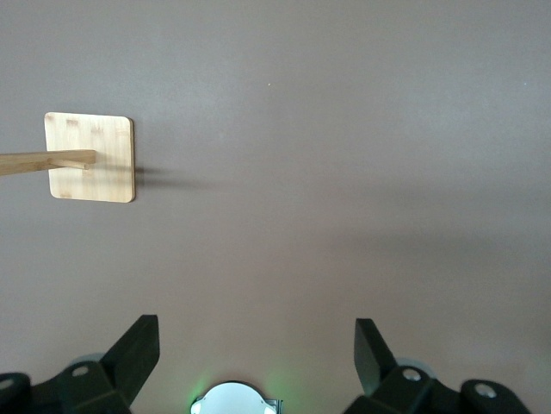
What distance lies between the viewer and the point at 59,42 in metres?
0.584

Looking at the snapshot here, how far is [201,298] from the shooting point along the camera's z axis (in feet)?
2.240

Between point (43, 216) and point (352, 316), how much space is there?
65.0cm

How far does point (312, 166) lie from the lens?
0.623m

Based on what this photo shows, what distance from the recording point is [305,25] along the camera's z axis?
1.875 ft

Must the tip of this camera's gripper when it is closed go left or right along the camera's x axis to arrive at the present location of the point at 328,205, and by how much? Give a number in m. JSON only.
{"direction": "right", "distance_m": 0.106}

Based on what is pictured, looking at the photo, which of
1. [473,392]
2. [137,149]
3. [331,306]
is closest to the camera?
[473,392]

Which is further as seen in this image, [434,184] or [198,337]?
[198,337]

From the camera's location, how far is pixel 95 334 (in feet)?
2.312

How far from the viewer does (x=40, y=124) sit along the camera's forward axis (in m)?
0.614

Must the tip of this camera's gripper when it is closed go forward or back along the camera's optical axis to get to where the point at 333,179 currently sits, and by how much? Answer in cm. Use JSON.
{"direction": "forward", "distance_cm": 46.3}

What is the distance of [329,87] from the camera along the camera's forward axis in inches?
23.33

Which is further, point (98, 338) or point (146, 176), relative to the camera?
point (98, 338)

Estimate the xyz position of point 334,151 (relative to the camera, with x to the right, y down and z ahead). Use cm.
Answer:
(10.4, -10.9, 61.6)

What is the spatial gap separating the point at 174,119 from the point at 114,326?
1.473ft

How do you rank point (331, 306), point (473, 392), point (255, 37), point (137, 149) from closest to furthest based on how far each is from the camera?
point (473, 392) → point (255, 37) → point (137, 149) → point (331, 306)

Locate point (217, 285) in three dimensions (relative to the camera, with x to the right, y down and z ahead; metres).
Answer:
(-0.123, 0.150, 0.676)

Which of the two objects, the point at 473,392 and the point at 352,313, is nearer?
the point at 473,392

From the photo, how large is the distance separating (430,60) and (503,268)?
1.397ft

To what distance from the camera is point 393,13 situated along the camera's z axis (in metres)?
0.565

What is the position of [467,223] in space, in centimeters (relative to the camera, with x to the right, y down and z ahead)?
(36.5, 2.5, 64.1)

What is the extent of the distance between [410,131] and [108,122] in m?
0.548

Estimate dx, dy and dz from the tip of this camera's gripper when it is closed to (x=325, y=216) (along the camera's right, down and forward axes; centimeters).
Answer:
(10.2, -5.0, 47.8)

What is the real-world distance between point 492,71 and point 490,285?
16.08 inches

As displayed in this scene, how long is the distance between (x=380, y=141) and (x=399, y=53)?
0.497 ft

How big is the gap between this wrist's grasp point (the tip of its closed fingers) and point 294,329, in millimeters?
561

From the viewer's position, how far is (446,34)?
571 mm
